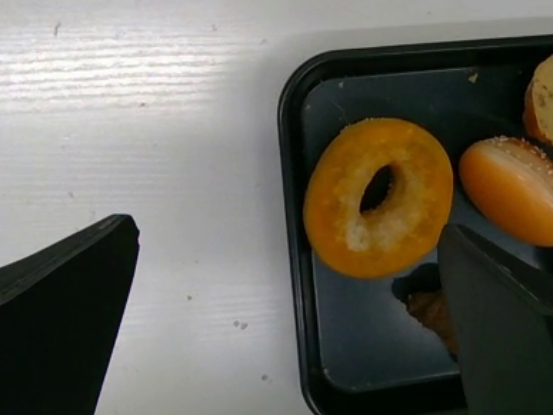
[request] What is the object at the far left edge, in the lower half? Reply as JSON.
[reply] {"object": "black gripper finger"}
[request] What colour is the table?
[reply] White or pale grey
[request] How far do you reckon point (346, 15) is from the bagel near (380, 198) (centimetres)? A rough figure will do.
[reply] About 11cm.
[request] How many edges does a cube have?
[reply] Twelve edges
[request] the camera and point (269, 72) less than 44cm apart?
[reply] Yes.
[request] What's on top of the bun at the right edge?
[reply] It has pale seeds scattered on its top.
